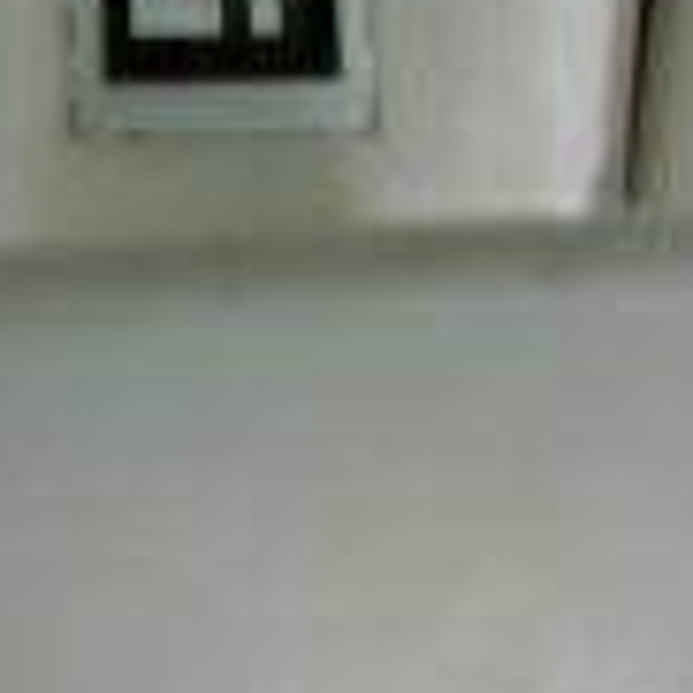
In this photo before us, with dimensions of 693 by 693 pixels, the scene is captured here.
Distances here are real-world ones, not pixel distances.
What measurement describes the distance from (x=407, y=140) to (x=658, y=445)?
40 millimetres

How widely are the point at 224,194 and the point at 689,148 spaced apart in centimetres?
4.7

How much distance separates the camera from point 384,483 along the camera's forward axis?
7.3 cm

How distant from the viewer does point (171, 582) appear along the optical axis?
7.1 centimetres

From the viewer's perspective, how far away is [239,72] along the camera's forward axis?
4.15 inches

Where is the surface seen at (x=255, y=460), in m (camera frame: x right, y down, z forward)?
(-0.005, 0.004, 0.070)

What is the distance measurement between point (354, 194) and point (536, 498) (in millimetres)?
38

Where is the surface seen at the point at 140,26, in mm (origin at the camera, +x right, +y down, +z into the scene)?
(-18, -16, 103)

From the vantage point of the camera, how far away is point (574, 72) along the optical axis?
4.64 inches

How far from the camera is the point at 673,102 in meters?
0.12

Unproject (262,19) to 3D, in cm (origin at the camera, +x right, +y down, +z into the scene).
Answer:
(-0.7, -1.6, 10.6)

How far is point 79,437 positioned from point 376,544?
1.8 cm

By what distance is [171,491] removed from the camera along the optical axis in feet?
0.23

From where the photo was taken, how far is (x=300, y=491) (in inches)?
2.81

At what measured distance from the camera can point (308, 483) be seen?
71mm

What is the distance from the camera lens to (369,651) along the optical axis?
0.244 ft
